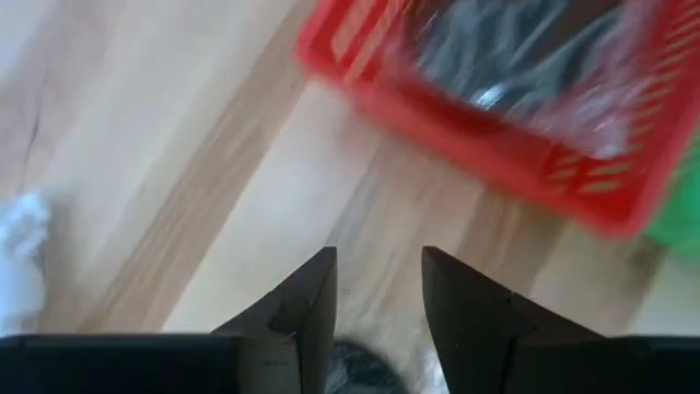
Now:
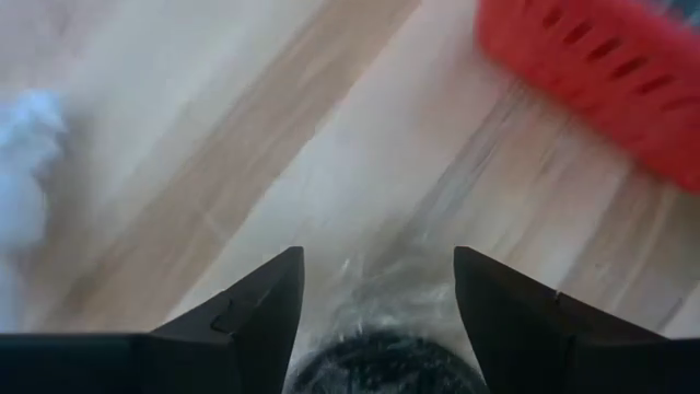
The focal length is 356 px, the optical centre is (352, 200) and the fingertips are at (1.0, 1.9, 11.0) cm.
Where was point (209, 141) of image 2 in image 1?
[163, 210]
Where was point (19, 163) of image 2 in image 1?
[17, 253]
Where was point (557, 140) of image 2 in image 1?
[426, 173]
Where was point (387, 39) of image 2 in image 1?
[289, 113]
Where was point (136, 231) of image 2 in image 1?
[114, 288]
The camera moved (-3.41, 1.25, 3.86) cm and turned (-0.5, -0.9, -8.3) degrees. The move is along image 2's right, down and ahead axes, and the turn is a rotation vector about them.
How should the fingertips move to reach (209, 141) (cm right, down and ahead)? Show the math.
In image 1: (163, 210)
Lens distortion: small
With the camera's turn undone = (163, 210) rotated by (0.5, 0.9, 8.3) degrees = (171, 180)
Shift in y = 180 - 141 = 39 px
Pixels from centre = 180 - 200 = -20 px
Depth = (focal length · move down - pixels from centre · move ahead) / shift = (356 · 1.25 - (-20) · 3.86) / 39 = (445 - (-77.2)) / 39 = 522.2 / 39 = 13.4 cm
Right of the camera = (x - centre x) · depth / focal length = (209 - 352) · 13.4 / 356 = -5.4 cm
Down from the camera = (y - centre y) · depth / focal length = (141 - 200) · 13.4 / 356 = -2.2 cm
Offset = (right, down, depth) - fingertips = (-5.4, -2.2, 13.4) - (1.0, 1.9, 11.0) = (-6.4, -4.1, 2.4) cm
Would closing now pinch that exact spot? no
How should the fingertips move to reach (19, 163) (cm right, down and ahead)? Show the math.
In image 1: (17, 253)
Lens distortion: small
With the camera's turn undone = (17, 253) rotated by (0.5, 0.9, 8.3) degrees = (24, 201)
Shift in y = 201 - 163 = 38 px
Pixels from centre = 201 - 200 = 1 px
Depth = (focal length · move down - pixels from centre · move ahead) / shift = (356 · 1.25 - 1 · 3.86) / 38 = (445 - 3.86) / 38 = 441.14 / 38 = 11.6 cm
Right of the camera = (x - centre x) · depth / focal length = (19 - 352) · 11.6 / 356 = -10.9 cm
Down from the camera = (y - centre y) · depth / focal length = (163 - 200) · 11.6 / 356 = -1.2 cm
Offset = (right, down, depth) - fingertips = (-10.9, -1.2, 11.6) - (1.0, 1.9, 11.0) = (-11.9, -3.1, 0.6) cm
Would closing now pinch that exact spot? no
